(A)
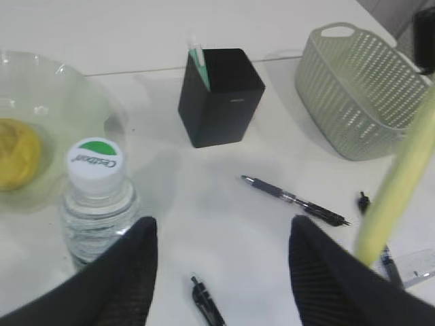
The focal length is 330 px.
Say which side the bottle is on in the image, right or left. left
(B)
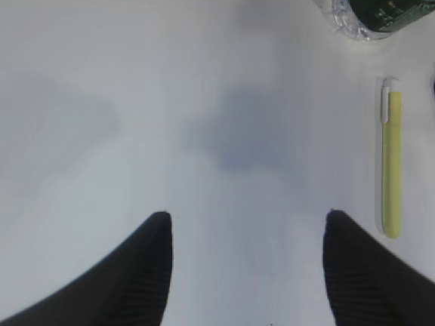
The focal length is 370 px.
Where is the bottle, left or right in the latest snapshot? right
